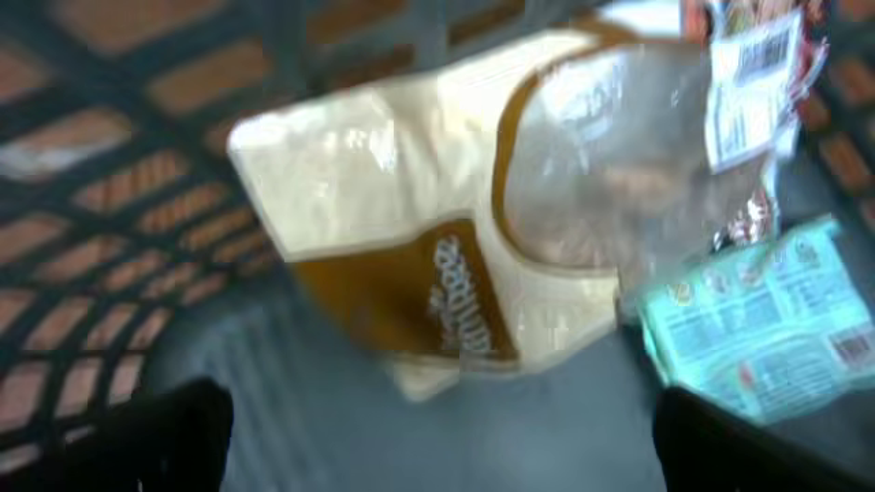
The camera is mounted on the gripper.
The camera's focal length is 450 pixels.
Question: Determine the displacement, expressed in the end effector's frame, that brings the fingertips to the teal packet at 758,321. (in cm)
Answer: 14.7 centimeters to the right, 4.8 centimeters down, 9.6 centimeters forward

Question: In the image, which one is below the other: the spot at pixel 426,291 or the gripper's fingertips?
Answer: The gripper's fingertips

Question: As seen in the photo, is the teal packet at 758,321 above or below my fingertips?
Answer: Above

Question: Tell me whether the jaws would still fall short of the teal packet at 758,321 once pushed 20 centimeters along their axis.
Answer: No

